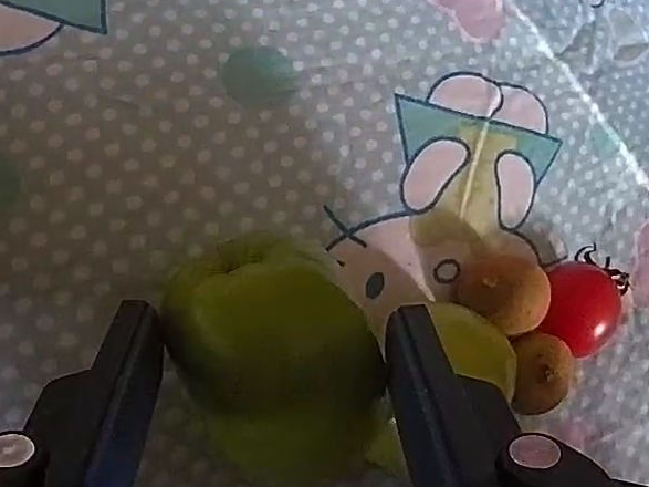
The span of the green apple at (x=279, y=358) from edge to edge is 0.037 m.
